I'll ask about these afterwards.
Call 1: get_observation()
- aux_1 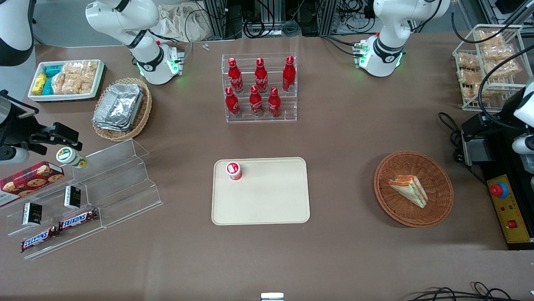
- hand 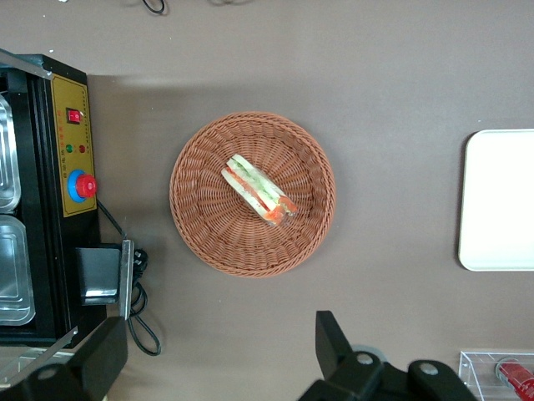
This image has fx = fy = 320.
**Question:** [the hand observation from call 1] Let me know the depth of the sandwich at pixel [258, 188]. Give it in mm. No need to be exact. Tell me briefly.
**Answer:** Seen from the camera, the sandwich at pixel [258, 188] lies at a depth of 519 millimeters.

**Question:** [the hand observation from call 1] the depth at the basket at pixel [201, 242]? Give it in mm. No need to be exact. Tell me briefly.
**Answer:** Along the camera's viewing axis, the basket at pixel [201, 242] is 604 millimeters out.

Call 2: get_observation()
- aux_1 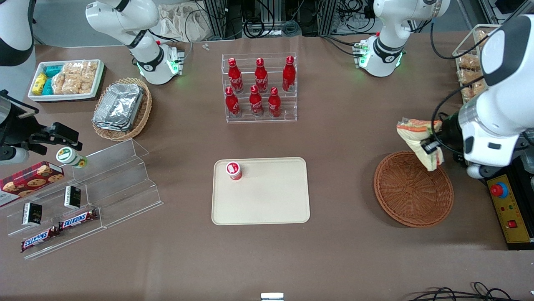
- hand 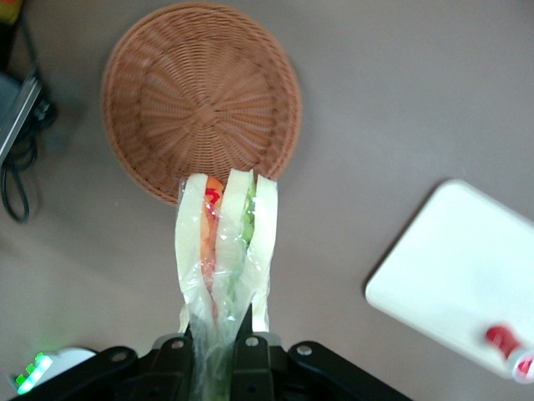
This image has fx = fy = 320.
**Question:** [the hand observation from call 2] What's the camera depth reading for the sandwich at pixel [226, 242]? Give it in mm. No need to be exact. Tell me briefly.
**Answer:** The sandwich at pixel [226, 242] appears at a camera distance of 142 millimeters.

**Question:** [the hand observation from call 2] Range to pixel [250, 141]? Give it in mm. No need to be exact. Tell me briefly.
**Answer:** Relative to the camera, pixel [250, 141] sits at a depth of 520 millimeters.

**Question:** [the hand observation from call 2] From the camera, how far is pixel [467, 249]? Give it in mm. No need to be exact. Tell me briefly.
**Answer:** The range from the camera to pixel [467, 249] is 574 millimeters.

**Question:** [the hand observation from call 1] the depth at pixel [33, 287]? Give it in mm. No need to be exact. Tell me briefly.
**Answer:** The estimated depth of pixel [33, 287] from the camera is 536 millimeters.

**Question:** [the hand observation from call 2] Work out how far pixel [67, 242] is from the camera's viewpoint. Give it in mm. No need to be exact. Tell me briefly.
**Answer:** Pixel [67, 242] lies at roughly 604 millimeters from the camera.

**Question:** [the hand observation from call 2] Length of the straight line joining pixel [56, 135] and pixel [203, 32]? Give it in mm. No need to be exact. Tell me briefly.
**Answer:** A straight line from pixel [56, 135] to pixel [203, 32] would be 307 millimeters long.

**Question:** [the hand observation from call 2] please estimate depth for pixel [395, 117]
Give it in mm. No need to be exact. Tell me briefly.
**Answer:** The range from the camera to pixel [395, 117] is 516 millimeters.

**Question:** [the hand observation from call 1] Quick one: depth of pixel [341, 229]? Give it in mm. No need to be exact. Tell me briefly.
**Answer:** Looking through the camera, pixel [341, 229] is about 630 millimeters away.

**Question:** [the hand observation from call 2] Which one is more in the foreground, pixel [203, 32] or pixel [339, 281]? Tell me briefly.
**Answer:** For pixel [203, 32] versus pixel [339, 281], closer to the camera is pixel [203, 32].

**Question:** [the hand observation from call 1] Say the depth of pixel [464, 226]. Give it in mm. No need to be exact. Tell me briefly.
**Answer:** Along the camera's viewing axis, pixel [464, 226] is 613 millimeters out.

